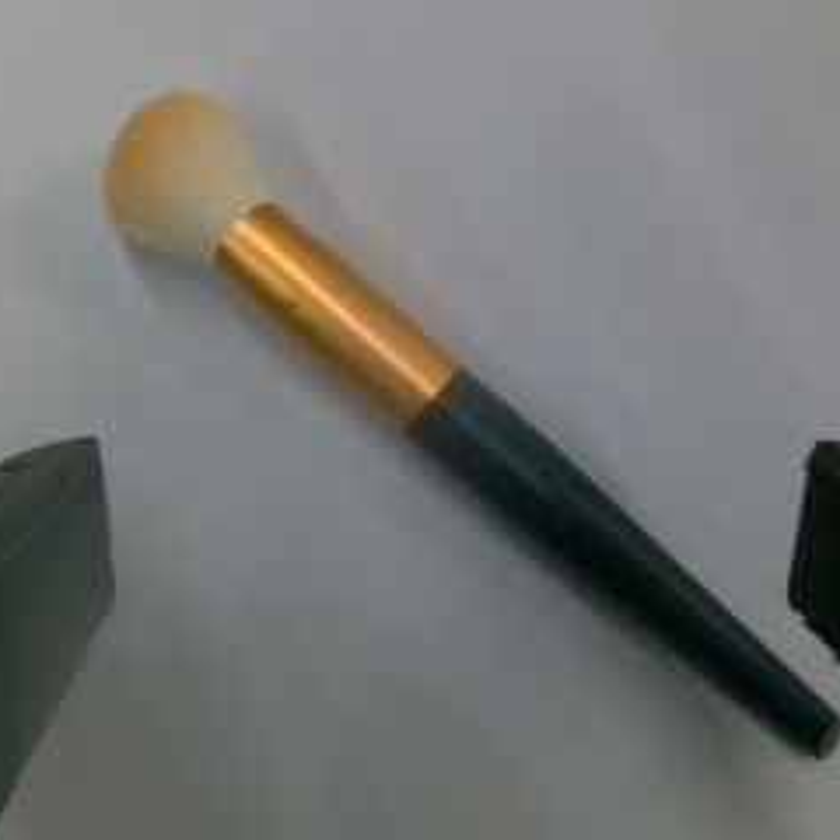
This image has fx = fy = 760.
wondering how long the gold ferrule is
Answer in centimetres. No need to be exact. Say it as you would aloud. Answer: five centimetres
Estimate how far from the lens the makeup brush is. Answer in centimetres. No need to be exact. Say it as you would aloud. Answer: thirteen centimetres
